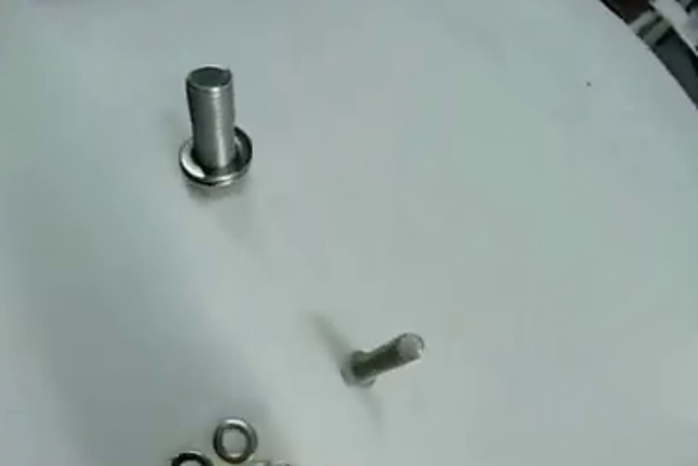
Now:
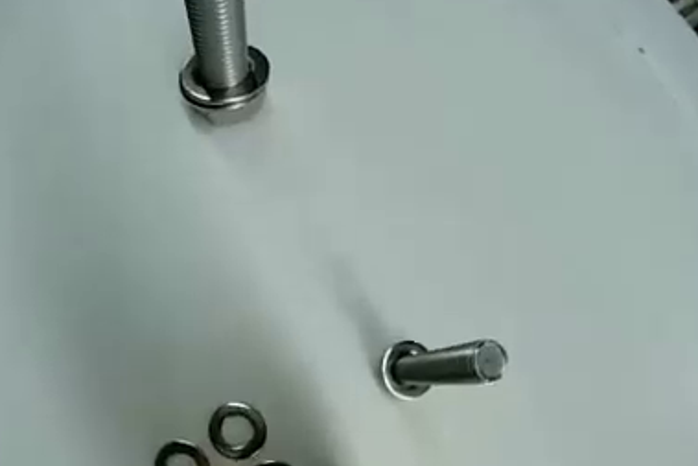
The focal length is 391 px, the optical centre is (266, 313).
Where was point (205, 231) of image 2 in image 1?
[203, 285]
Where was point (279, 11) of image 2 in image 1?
[258, 87]
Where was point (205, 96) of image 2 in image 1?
[200, 174]
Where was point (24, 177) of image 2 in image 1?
[46, 234]
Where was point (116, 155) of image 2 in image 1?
[127, 220]
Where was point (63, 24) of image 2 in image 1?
[68, 89]
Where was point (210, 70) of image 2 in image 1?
[205, 153]
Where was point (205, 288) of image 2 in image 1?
[205, 330]
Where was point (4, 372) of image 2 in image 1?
[36, 401]
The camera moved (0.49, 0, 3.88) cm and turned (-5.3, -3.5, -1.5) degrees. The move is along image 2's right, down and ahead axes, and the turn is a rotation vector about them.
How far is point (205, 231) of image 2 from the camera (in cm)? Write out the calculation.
Same point in image 1: (203, 285)
Lens distortion: small
Corrected for the turn = (203, 285) rotated by (5.3, 3.5, 1.5) degrees = (228, 247)
Parallax in x = 228 - 205 = 23 px
Pixels from centre = 228 - 266 = -38 px
Depth = (focal length × move right - pixels from centre × move ahead) / parallax = (391 × 0.49 - (-38) × 3.88) / 23 = (191.59 - (-147.44)) / 23 = 339.03 / 23 = 14.7 cm
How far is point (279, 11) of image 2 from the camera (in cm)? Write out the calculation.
Same point in image 1: (258, 87)
Lens distortion: too large to triangulate
Estimated depth ≈ 16.3 cm
